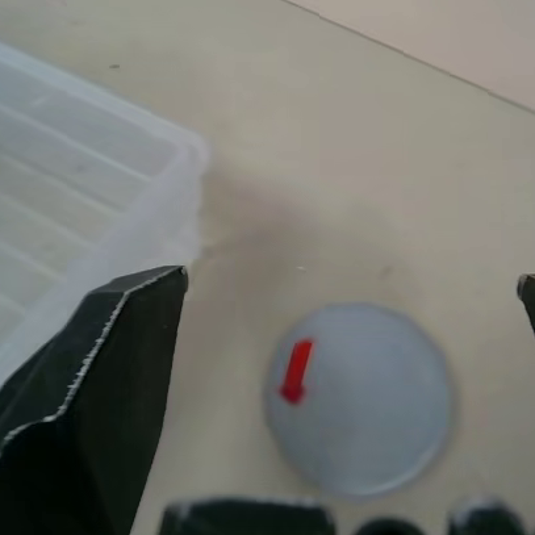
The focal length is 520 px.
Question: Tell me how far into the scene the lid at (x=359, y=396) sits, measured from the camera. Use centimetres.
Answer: 25.9 cm

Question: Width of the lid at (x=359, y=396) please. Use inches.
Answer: 3.8 in

